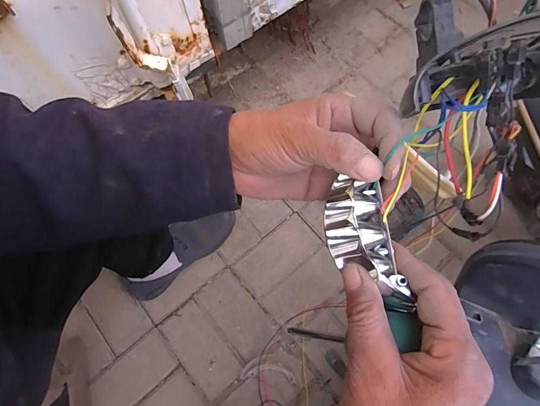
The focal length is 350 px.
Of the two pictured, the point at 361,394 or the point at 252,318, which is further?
the point at 252,318

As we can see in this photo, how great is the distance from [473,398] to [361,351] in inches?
2.07

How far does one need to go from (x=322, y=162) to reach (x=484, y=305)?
41.8 centimetres

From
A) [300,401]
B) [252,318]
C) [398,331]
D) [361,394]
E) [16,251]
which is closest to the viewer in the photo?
[361,394]

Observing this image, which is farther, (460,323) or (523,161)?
(523,161)

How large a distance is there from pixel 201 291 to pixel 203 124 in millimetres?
615

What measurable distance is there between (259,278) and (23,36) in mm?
596

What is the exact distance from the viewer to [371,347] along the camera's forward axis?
0.187 m

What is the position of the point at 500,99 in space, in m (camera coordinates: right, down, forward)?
(0.158, -0.071, 0.243)

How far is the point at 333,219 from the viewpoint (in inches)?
9.26

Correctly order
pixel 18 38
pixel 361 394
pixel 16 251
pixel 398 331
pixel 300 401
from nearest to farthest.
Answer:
pixel 361 394 → pixel 398 331 → pixel 16 251 → pixel 18 38 → pixel 300 401

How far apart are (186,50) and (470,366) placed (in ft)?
2.074

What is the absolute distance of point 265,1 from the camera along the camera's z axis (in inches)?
25.80

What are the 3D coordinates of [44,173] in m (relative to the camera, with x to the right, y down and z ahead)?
(-0.166, -0.022, 0.260)

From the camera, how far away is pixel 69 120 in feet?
0.876

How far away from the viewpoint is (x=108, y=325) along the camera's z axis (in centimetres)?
78.5

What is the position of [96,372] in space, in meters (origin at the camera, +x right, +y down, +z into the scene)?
(-0.374, 0.366, 0.763)

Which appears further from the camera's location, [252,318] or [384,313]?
[252,318]

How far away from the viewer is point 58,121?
26.8cm

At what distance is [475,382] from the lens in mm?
162

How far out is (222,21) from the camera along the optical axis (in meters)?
0.620

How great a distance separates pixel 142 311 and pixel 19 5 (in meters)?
0.607

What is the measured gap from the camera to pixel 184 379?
29.18 inches
